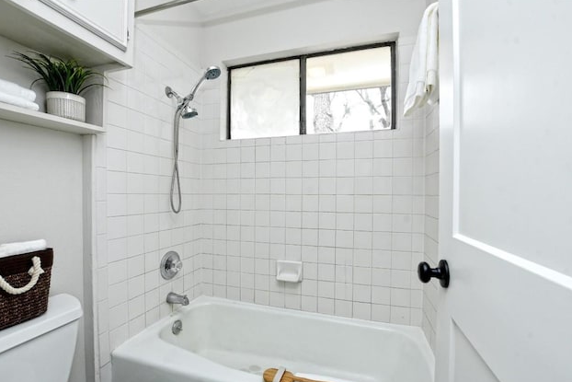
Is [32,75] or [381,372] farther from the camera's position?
[381,372]

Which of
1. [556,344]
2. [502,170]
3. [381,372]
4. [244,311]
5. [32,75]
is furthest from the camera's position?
[244,311]

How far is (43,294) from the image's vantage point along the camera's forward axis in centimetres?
96

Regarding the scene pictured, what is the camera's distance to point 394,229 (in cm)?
166

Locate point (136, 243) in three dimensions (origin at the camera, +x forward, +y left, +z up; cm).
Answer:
(148, 83, -29)

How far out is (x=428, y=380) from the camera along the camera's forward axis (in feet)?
4.04

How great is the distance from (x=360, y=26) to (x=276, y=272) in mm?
1726

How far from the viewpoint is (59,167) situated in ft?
3.83

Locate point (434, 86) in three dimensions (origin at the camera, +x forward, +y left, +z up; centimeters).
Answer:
(113, -63, 44)

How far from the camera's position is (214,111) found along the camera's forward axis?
6.67 ft

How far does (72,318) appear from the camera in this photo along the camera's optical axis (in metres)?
1.01

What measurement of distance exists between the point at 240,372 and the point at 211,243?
100 cm

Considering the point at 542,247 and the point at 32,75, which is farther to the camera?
the point at 32,75

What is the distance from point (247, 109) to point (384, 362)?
1.95 metres

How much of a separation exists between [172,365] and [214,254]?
0.86 metres

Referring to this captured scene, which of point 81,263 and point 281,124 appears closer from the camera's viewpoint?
point 81,263

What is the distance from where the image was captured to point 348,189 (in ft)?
5.70

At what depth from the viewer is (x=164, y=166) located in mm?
1692

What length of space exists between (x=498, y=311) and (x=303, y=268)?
1.44 m

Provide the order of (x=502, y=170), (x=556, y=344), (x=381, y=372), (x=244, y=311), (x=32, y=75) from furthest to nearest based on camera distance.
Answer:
1. (x=244, y=311)
2. (x=381, y=372)
3. (x=32, y=75)
4. (x=502, y=170)
5. (x=556, y=344)

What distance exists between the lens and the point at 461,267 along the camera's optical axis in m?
0.60

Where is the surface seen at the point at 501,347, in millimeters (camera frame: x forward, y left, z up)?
(431, -349, -253)

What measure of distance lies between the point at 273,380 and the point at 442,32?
1.39 m
